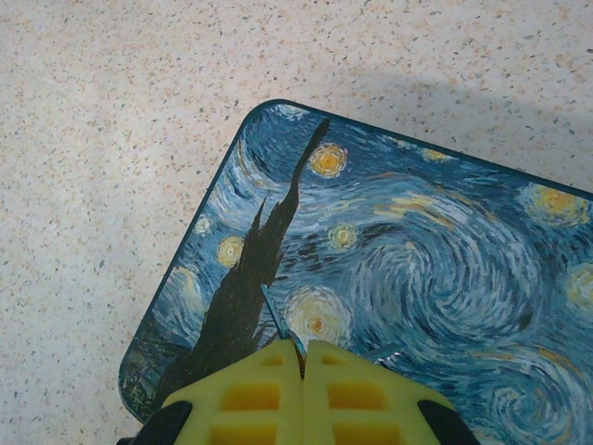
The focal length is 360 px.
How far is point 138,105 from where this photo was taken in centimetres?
26.8

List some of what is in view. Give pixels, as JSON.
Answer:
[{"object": "key", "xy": [276, 316]}]

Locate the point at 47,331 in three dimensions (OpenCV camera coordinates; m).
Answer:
(-0.172, 0.072, 0.247)

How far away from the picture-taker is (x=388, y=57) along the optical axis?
21.1cm

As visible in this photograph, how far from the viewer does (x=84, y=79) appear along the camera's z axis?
295 mm

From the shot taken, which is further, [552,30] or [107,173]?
[107,173]

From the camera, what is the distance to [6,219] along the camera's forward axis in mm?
286

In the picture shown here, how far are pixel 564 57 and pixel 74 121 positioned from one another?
0.33 m

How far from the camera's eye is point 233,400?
0.07m

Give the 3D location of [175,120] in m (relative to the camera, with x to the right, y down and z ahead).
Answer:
(-0.086, -0.074, 0.253)

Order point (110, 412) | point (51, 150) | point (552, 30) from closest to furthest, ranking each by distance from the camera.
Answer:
point (552, 30) < point (110, 412) < point (51, 150)

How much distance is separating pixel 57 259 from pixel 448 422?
0.28m

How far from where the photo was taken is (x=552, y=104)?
0.18 metres

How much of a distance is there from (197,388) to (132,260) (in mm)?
192

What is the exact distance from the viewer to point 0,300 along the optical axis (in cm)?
26.8

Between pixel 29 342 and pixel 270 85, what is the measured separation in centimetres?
24.2

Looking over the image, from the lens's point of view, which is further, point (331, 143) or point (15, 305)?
point (15, 305)

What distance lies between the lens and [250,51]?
245 millimetres
